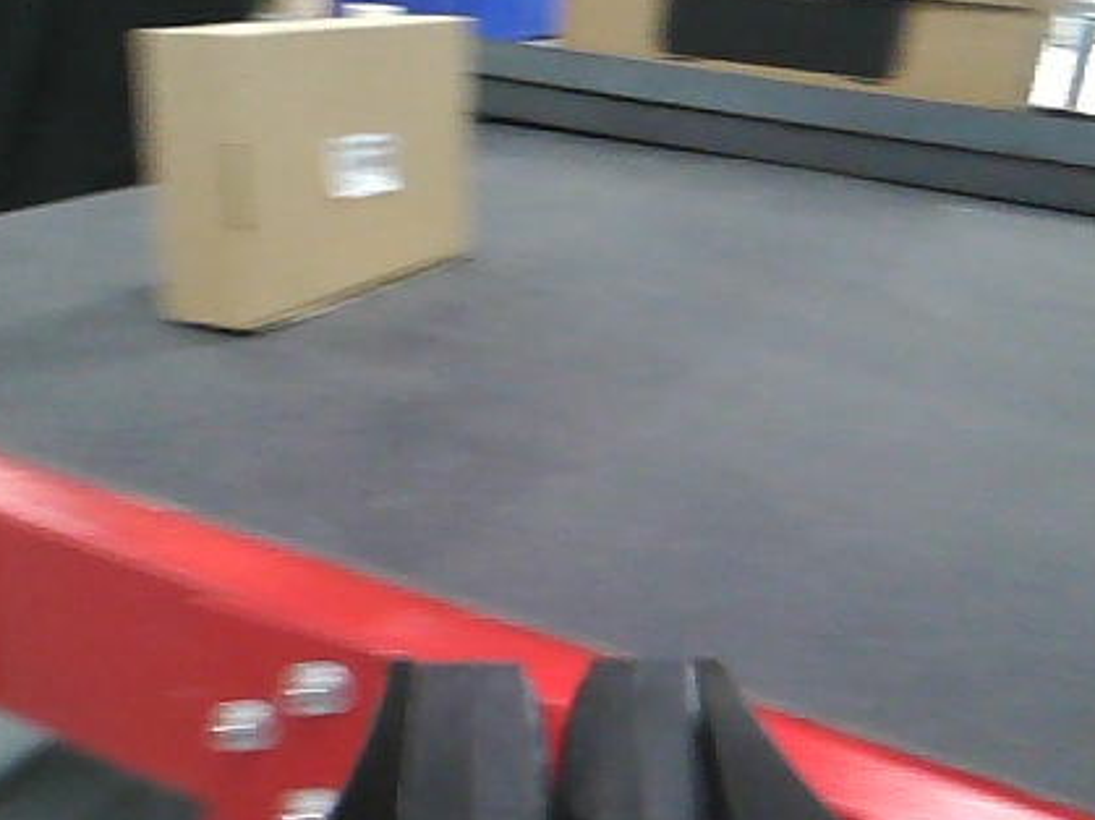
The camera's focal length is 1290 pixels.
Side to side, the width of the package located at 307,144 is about 15.9 centimeters.
